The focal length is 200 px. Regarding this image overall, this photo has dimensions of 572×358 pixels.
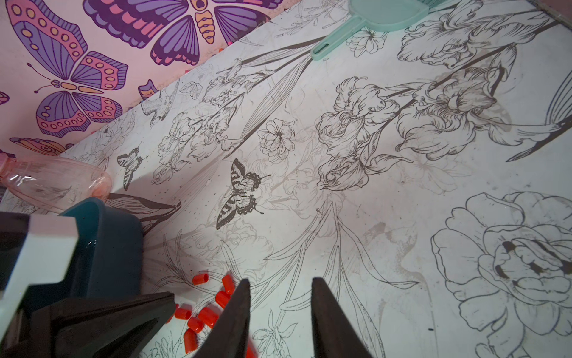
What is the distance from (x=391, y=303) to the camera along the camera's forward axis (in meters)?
0.163

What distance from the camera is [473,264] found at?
15.3cm

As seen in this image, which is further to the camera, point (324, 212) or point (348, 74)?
point (348, 74)

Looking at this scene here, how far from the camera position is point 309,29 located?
0.324 meters

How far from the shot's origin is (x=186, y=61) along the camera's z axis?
1.445 ft

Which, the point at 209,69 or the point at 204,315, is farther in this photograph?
the point at 209,69

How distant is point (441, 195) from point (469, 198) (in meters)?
0.019

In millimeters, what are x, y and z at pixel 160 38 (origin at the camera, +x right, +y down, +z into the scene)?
(-237, -250, 396)

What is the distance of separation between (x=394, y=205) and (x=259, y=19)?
16.17 inches

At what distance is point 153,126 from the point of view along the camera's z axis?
398mm

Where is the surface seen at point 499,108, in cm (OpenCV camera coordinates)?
(20.0, -5.7, 18.4)

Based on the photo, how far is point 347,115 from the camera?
0.789 ft

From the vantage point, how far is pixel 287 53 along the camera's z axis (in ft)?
1.058

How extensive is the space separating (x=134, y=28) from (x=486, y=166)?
0.552 m

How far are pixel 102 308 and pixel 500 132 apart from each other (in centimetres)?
34.0

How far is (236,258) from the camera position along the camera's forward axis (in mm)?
229

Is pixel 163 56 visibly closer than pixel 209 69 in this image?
No

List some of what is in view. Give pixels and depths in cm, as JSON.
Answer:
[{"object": "box wall", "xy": [105, 241], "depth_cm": 23.5}]
